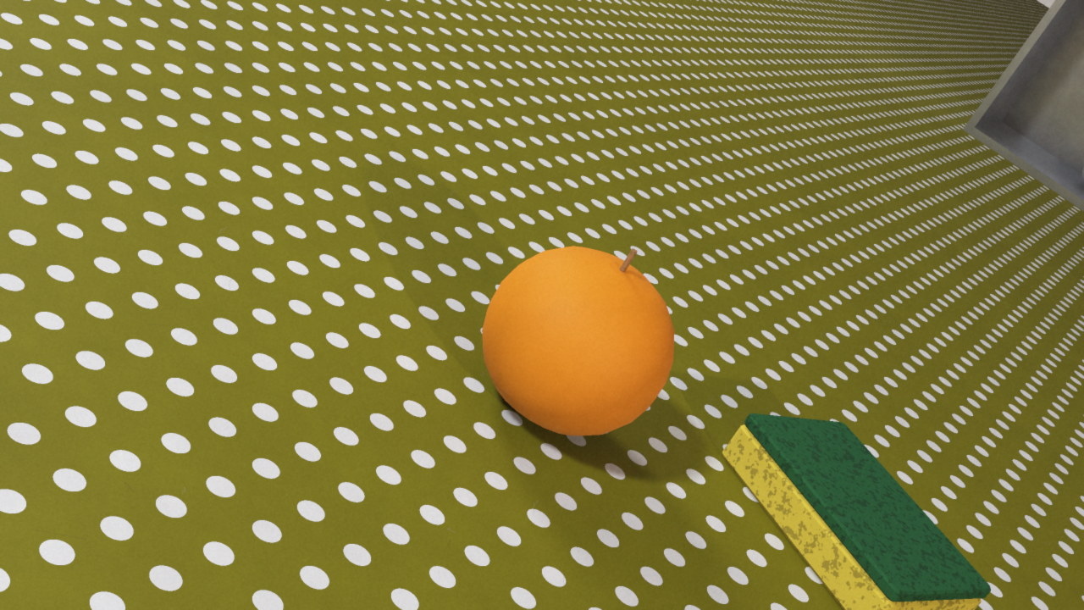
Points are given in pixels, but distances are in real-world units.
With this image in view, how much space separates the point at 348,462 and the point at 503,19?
25.10 inches

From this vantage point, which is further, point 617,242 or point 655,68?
point 655,68

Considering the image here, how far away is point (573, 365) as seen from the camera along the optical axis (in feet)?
1.675

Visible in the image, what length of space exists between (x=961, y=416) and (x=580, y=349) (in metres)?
0.391

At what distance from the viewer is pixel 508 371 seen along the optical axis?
20.62 inches

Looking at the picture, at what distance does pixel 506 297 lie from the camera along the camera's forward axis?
0.528 m

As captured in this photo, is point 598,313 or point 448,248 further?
point 448,248

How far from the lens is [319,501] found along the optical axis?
0.441 metres

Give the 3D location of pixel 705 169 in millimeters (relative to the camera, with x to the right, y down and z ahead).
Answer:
(119, -100, 975)

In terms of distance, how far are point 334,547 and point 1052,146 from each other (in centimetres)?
158.6

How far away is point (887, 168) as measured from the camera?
1.278 m

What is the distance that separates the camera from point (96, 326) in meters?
0.460

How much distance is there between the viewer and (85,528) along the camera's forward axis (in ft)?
1.245

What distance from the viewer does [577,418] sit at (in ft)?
1.717

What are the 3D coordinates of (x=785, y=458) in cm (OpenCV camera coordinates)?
(10.6, 6.7, 58.2)

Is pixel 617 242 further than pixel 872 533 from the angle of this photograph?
Yes

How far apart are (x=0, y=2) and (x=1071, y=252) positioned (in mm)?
1106
